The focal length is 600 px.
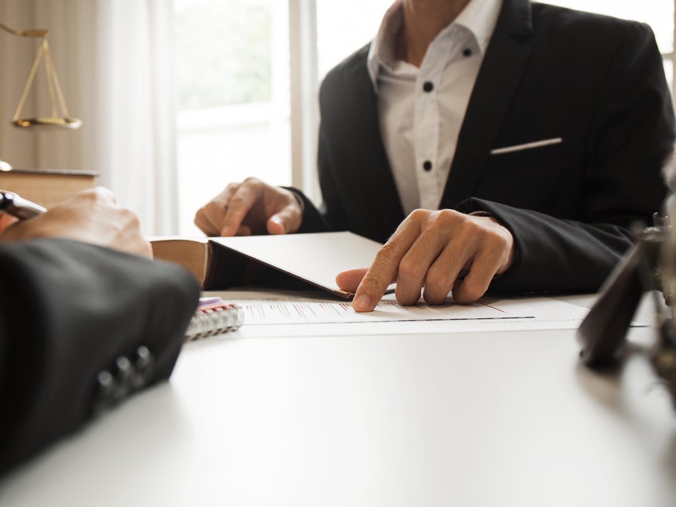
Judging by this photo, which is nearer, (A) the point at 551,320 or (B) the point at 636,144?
(A) the point at 551,320

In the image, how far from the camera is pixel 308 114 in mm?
2252

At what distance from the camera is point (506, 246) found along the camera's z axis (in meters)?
0.61

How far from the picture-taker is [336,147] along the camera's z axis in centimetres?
142

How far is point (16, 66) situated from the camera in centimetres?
247

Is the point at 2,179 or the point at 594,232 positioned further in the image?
the point at 2,179

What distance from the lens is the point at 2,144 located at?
249cm

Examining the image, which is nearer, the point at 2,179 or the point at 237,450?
the point at 237,450

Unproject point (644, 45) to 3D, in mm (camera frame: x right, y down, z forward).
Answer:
(536, -365, 1058)

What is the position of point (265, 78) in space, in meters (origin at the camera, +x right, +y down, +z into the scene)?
(-0.29, -0.71, 2.40)

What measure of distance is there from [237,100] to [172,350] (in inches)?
89.2

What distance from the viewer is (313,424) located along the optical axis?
255 millimetres

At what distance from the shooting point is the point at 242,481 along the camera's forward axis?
0.66 ft

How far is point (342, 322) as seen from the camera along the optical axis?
51 cm

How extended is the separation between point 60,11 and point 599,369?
2.65 meters

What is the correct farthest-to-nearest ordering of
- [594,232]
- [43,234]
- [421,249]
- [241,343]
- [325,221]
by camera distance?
[325,221] → [594,232] → [421,249] → [241,343] → [43,234]

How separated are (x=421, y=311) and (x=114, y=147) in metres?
2.11

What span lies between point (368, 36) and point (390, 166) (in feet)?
3.65

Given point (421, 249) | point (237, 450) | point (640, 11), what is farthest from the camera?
point (640, 11)

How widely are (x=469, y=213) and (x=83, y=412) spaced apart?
0.52 metres

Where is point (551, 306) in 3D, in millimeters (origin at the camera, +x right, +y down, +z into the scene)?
(216, 54, 609)

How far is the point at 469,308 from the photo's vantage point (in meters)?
0.60

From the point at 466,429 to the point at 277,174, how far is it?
216 cm
